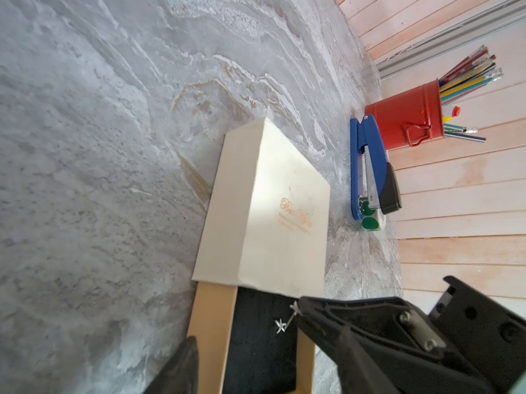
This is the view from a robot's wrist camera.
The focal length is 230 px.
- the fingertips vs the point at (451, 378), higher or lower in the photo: higher
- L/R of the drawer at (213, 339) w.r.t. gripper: left
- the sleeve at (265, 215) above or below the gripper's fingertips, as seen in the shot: above
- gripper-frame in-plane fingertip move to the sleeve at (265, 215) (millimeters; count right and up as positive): -2, 29
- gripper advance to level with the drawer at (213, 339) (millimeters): 9
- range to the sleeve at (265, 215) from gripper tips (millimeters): 58
